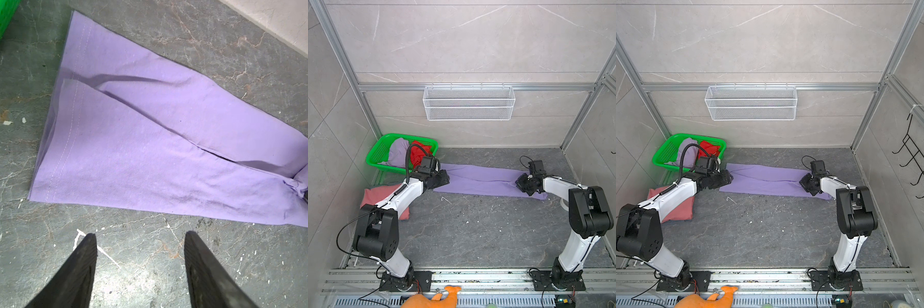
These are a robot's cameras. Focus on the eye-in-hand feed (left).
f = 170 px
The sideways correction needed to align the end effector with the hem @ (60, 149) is nine centimetres to the left.
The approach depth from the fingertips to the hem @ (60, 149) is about eleven centimetres.
